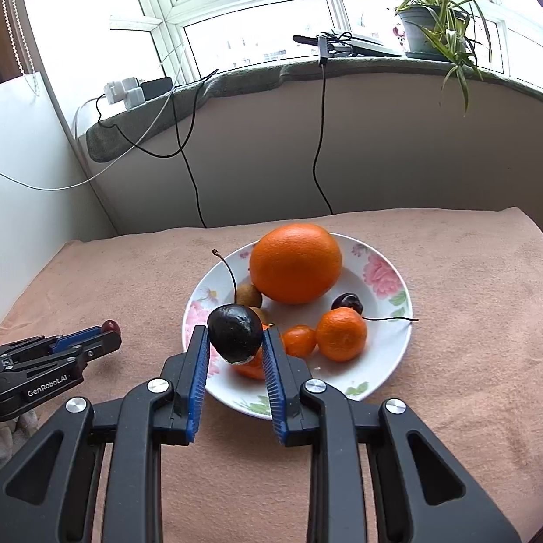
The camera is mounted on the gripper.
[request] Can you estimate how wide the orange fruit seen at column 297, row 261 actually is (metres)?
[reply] 0.073 m
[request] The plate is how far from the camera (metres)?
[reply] 0.206 m
